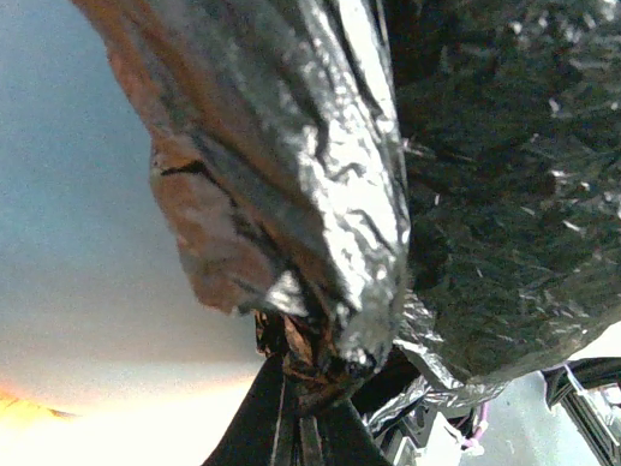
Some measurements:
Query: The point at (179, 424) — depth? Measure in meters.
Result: About 0.282 meters.
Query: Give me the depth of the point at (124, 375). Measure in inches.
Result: I'd estimate 6.5 inches.
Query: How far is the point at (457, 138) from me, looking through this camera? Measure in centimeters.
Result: 7.0 centimeters from the camera.
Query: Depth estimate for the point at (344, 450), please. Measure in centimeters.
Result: Depth: 6.2 centimeters.
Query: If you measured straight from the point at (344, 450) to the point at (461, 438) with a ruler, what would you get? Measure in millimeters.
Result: That's roughly 502 millimeters.
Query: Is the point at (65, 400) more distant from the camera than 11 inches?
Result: No
